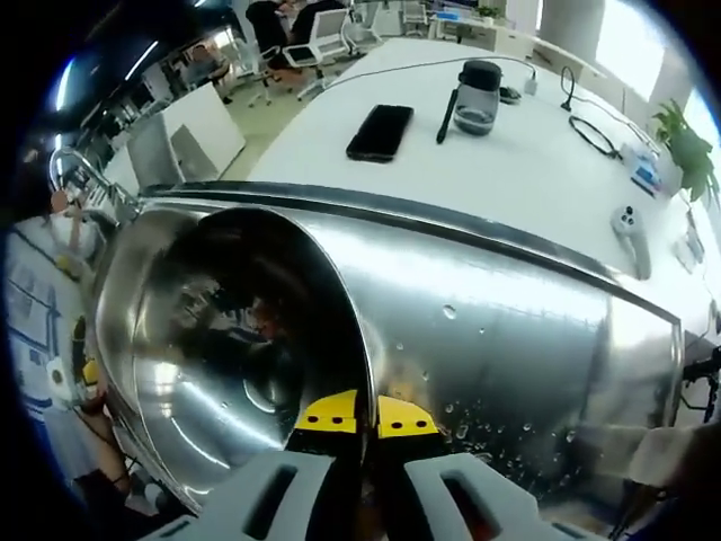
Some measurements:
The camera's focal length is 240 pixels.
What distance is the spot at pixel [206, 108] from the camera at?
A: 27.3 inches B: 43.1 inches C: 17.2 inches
B
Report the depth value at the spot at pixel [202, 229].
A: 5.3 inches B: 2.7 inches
A
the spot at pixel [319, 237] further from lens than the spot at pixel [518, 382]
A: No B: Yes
B
